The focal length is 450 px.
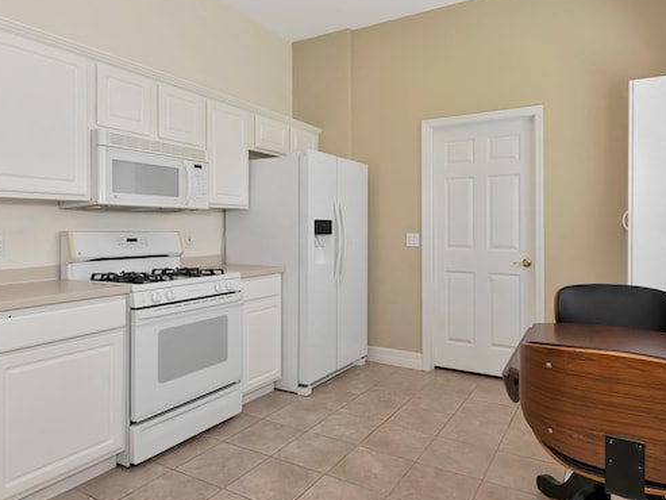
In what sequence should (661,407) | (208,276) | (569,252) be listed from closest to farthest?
1. (661,407)
2. (208,276)
3. (569,252)

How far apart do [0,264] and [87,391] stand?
829 mm

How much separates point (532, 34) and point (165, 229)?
3121 mm

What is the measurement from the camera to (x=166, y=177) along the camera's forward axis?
113 inches

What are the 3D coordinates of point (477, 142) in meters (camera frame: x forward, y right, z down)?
(3.73, 1.20, -0.89)

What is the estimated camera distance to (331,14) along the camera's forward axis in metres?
3.92

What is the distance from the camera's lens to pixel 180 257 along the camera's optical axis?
10.8 feet

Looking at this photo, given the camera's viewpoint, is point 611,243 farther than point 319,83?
No

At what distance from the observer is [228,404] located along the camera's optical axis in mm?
2885

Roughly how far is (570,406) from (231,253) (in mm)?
2855

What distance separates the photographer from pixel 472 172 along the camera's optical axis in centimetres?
377

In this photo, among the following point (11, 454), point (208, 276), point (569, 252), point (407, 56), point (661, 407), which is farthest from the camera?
point (407, 56)

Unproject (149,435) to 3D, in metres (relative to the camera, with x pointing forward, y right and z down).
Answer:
(2.40, -0.95, 0.97)

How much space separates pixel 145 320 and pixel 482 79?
308cm

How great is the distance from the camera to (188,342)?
2605 mm

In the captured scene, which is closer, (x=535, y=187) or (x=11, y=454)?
(x=11, y=454)

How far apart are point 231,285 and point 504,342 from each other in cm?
225

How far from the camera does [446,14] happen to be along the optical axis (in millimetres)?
3793

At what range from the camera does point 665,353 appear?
155 cm

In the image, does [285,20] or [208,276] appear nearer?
[208,276]

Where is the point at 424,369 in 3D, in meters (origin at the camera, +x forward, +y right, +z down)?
(3.93, 0.80, 1.04)

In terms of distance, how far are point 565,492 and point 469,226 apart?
2198 mm

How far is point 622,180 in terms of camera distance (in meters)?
3.13
